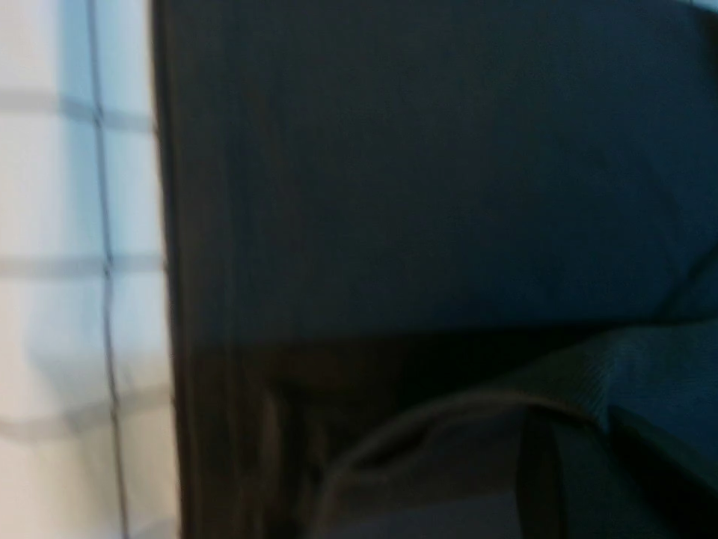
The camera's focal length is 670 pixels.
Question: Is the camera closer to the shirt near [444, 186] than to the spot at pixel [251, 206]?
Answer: no

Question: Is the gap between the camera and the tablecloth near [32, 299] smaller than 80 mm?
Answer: no

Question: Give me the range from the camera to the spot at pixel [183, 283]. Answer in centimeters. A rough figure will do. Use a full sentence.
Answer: From the lens, the spot at pixel [183, 283] is about 21 cm away.

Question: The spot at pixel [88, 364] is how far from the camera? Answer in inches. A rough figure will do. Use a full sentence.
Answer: The spot at pixel [88, 364] sits 8 in from the camera.

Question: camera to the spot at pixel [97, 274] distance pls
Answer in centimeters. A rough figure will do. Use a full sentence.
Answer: The spot at pixel [97, 274] sits 19 cm from the camera.

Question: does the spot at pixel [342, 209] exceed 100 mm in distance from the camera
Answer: yes

